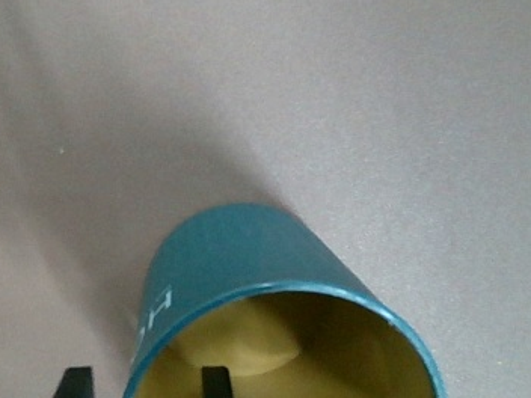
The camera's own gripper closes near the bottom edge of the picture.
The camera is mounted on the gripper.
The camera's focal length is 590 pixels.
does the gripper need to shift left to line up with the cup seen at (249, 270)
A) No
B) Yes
A)
